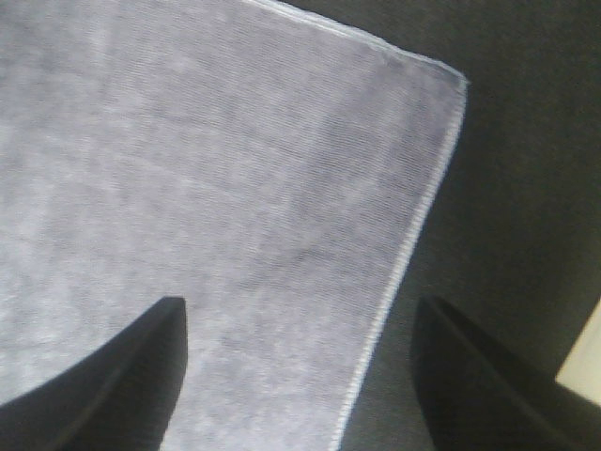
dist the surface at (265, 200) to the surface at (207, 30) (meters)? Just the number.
0.092
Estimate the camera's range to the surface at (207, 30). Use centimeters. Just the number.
24.1
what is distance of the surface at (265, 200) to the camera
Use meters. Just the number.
0.249
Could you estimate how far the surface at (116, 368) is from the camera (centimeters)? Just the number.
8.2
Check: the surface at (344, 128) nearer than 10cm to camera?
no
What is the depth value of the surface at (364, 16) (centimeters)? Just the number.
24.6
